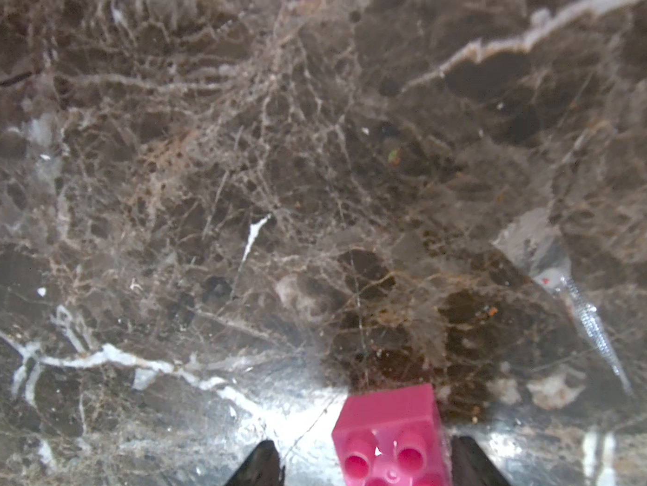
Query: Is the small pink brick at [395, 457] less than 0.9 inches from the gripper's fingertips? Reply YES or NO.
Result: YES
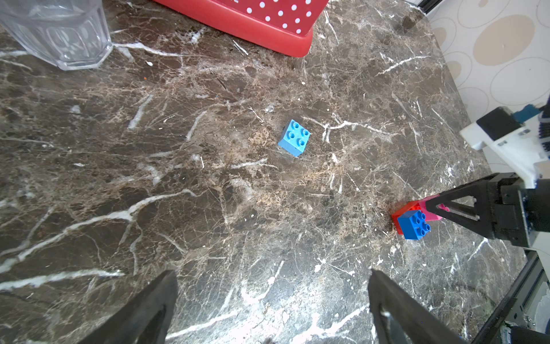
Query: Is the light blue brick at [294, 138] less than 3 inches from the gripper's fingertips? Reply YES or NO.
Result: NO
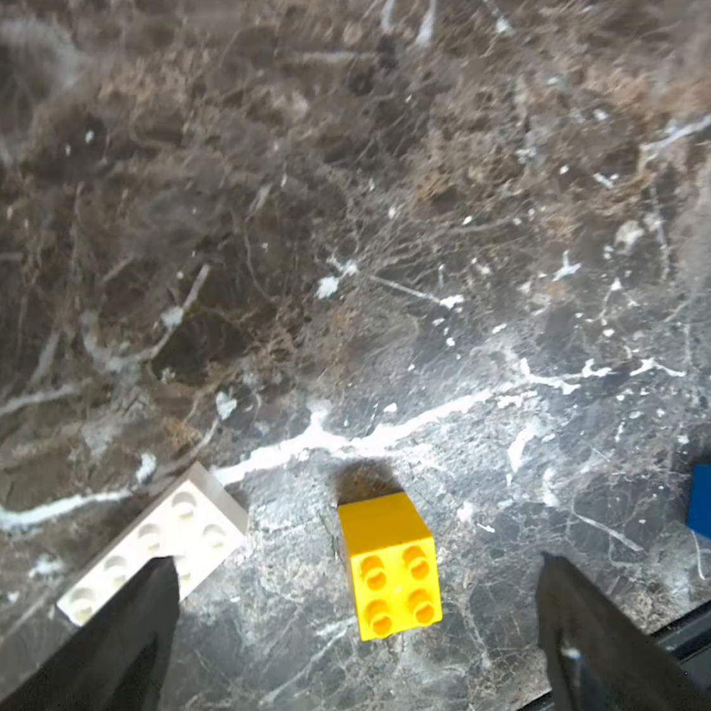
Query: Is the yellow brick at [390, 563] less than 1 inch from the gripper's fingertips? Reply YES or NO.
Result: NO
